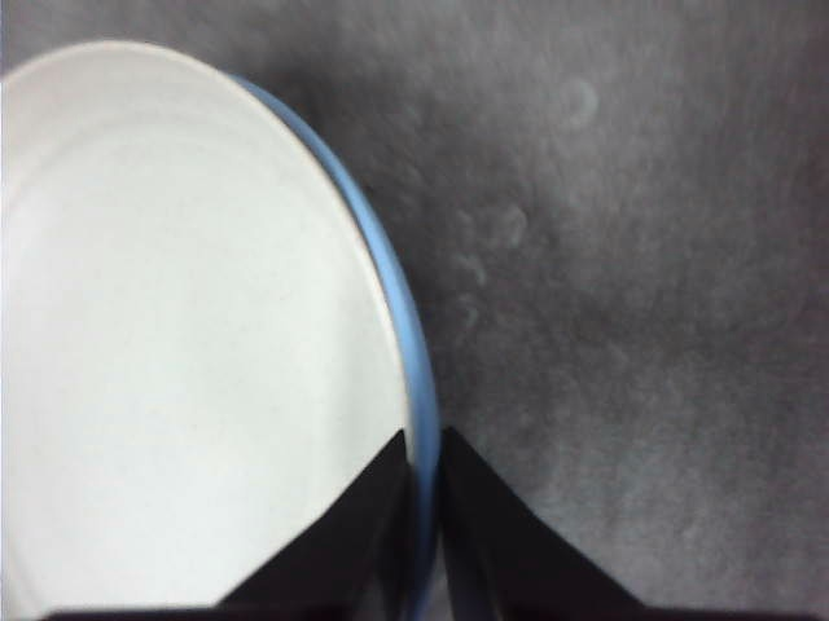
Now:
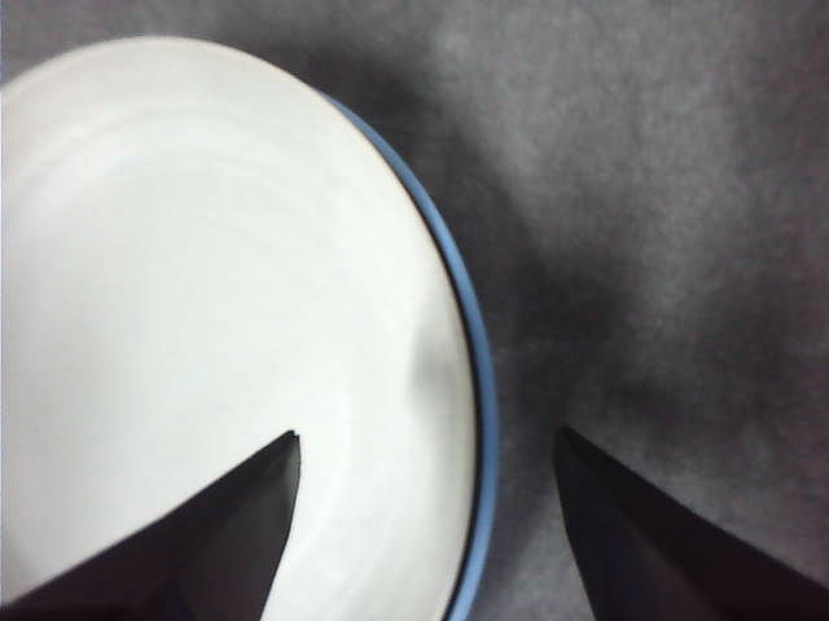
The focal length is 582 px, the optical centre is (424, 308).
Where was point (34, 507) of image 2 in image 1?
out of view
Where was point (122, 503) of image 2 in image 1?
out of view
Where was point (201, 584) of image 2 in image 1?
on the gripper
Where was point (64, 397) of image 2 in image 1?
out of view
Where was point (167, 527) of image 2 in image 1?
on the gripper
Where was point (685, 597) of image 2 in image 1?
on the gripper
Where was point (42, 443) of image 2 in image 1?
out of view
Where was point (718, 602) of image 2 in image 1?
on the gripper
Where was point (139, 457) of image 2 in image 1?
out of view
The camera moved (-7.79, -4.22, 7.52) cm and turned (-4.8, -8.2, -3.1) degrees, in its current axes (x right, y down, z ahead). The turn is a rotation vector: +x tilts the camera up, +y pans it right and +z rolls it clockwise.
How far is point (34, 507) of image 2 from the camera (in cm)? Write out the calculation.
Same point in image 1: out of view, so can't triangulate
Depth: about 20.4 cm
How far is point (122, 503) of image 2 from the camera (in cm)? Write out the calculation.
Same point in image 1: out of view, so can't triangulate
Depth: about 18.6 cm
